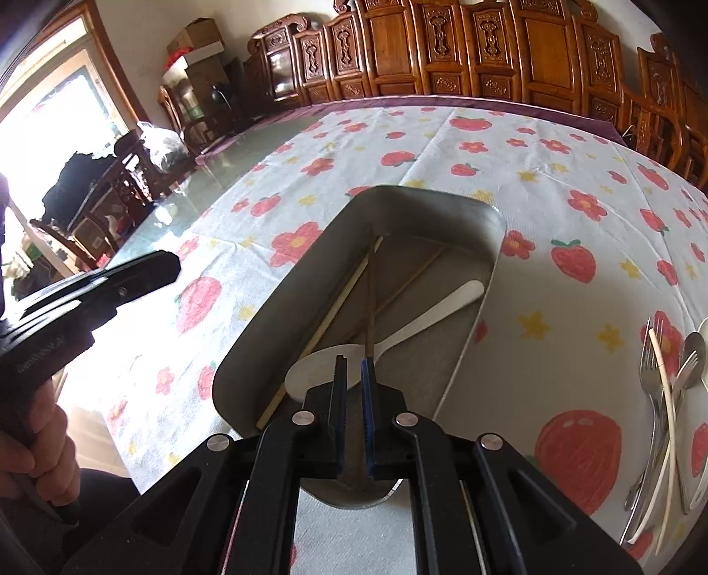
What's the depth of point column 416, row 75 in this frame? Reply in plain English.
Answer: 88.7 centimeters.
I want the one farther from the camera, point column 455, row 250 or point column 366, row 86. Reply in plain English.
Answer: It would be point column 366, row 86.
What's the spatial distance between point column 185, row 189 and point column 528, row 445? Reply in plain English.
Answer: Around 81.2 centimeters, point to point.
